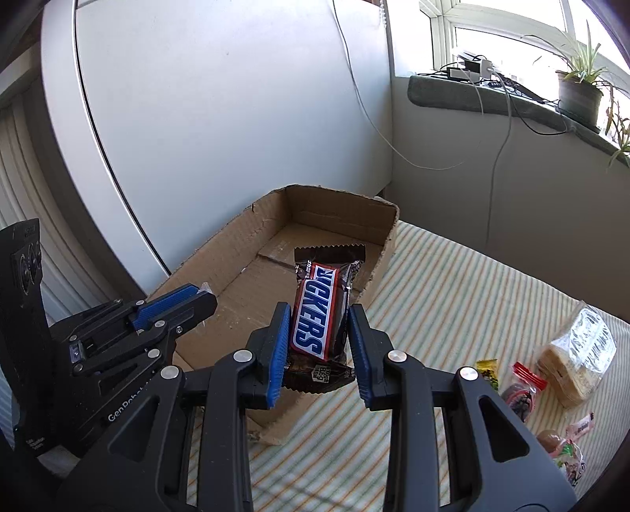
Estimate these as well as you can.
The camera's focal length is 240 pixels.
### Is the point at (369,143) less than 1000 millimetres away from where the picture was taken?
Yes

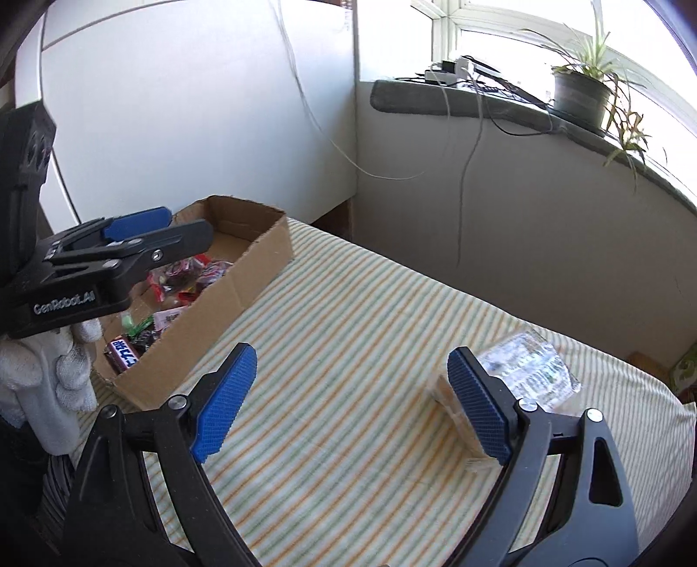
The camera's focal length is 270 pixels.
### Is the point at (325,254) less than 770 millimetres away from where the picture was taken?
Yes

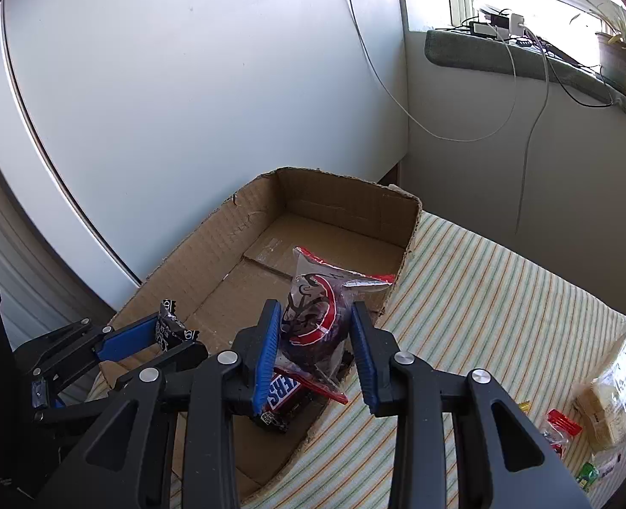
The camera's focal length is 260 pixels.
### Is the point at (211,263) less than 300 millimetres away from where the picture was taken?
Yes

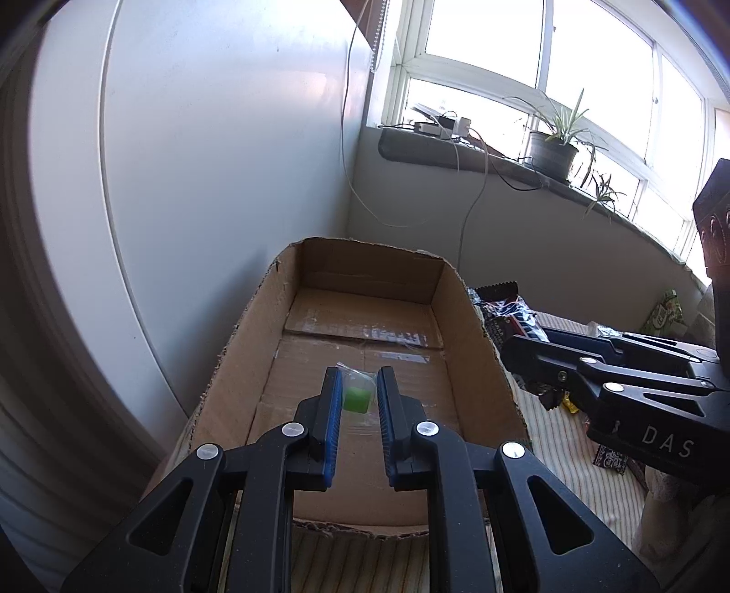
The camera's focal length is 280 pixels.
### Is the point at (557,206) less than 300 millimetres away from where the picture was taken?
No

